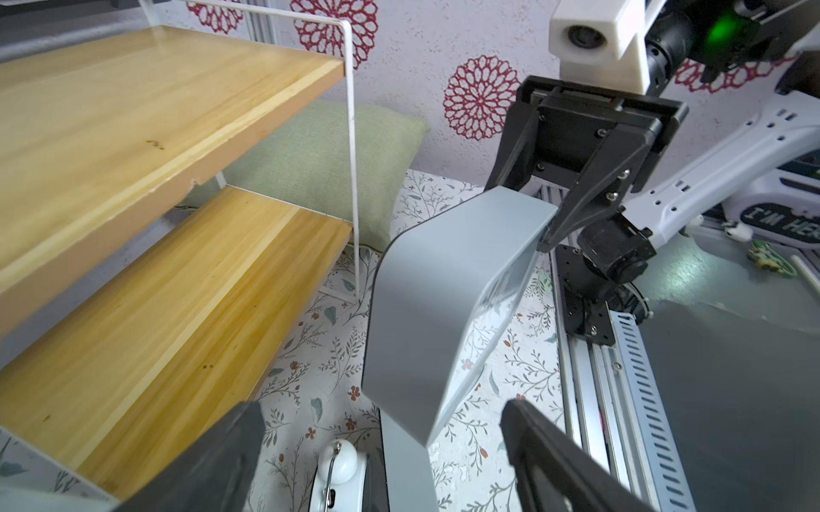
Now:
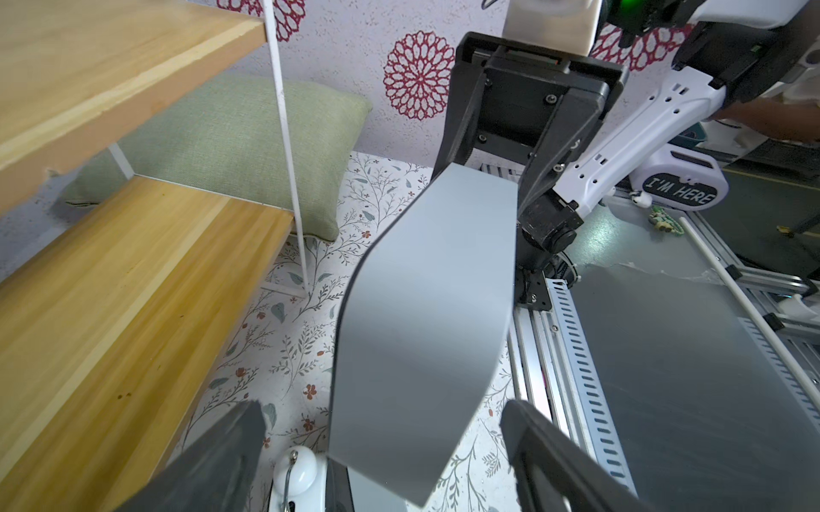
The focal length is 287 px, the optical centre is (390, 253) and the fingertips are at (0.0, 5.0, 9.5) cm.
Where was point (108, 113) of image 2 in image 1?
[232, 140]
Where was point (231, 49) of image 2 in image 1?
[318, 85]
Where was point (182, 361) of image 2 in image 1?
[253, 344]
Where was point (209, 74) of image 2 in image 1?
[299, 106]
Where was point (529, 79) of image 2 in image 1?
[580, 115]
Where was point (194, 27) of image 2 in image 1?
[289, 68]
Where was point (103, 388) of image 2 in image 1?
[192, 358]
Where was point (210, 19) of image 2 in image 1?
[301, 61]
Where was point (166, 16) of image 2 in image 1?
[268, 61]
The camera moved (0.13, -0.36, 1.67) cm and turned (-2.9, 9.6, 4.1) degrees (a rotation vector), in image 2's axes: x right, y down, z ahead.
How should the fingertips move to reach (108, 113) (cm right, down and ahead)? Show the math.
Same point in image 1: (232, 140)
Lens distortion: small
Without the rotation = (232, 140) rotated by (2.9, -9.6, -4.1) degrees = (148, 123)
Parallax in x = 148 - 108 = 40 px
Pixels from centre = 148 - 390 = -242 px
Depth = (focal length * move right - pixels from centre * move ahead) / parallax = (287 * 0.13 - (-242) * 1.67) / 40 = (37.31 - (-404.14)) / 40 = 441.45 / 40 = 11.0 cm
Right of the camera ≈ -10.8 cm
Down from the camera ≈ -5.0 cm
From the fingertips = (right, down, depth) - fingertips = (-10.8, -5.0, 11.0) - (0.0, 5.0, 9.5) = (-10.8, -10.0, 1.5) cm
Between the fingers? no
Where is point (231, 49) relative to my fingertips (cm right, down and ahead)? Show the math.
Same point in image 1: (318, 85)
Lens distortion: small
Without the rotation = (318, 85) rotated by (2.9, -9.6, -4.1) degrees = (247, 61)
Parallax in x = 247 - 231 = 16 px
Pixels from centre = 247 - 390 = -143 px
Depth = (focal length * move right - pixels from centre * move ahead) / parallax = (287 * 0.13 - (-143) * 1.67) / 16 = (37.31 - (-238.81)) / 16 = 276.12 / 16 = 17.3 cm
Right of the camera ≈ -9.6 cm
Down from the camera ≈ -11.6 cm
From the fingertips = (right, down, depth) - fingertips = (-9.6, -11.6, 17.3) - (0.0, 5.0, 9.5) = (-9.6, -16.6, 7.8) cm
Between the fingers? no
